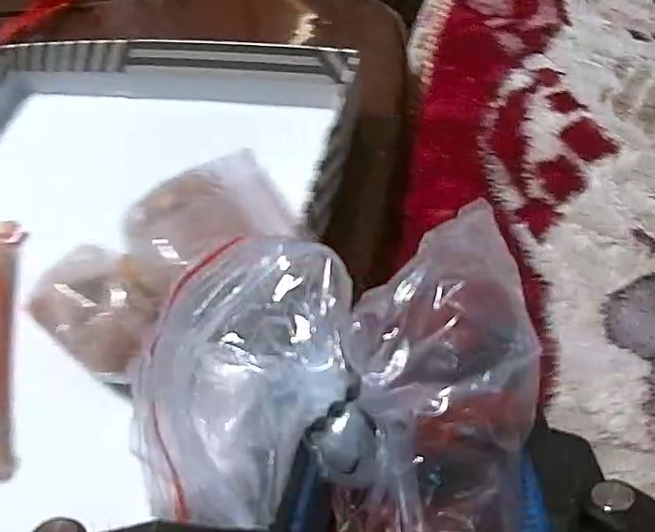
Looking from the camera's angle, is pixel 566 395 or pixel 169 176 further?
pixel 169 176

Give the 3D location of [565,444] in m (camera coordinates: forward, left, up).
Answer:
(0.089, -0.040, -0.031)

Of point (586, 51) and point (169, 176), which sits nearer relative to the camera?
point (169, 176)

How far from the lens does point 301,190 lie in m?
0.255

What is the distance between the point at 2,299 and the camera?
0.749ft

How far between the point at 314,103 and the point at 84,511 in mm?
211

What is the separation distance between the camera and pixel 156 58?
0.276 metres

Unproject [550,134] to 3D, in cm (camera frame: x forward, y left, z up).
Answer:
(27.9, -11.5, 6.9)

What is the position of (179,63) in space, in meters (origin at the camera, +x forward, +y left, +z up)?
(0.276, 0.078, 0.102)

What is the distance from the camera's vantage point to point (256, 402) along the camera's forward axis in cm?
8.4

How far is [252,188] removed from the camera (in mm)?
217

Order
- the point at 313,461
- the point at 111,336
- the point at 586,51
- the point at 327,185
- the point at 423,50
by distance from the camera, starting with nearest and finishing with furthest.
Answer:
the point at 313,461
the point at 111,336
the point at 327,185
the point at 586,51
the point at 423,50

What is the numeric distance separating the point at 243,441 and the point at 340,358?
0.064 feet

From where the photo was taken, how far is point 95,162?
279 mm

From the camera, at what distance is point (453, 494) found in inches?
3.42

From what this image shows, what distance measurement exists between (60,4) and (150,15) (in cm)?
8.1

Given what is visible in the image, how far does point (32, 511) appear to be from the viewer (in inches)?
7.29

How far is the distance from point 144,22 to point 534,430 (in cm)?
35.2

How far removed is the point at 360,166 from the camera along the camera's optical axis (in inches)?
10.35

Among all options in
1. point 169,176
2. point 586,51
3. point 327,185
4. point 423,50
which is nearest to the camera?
point 327,185

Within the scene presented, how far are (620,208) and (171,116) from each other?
0.766 feet

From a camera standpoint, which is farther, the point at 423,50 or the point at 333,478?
the point at 423,50
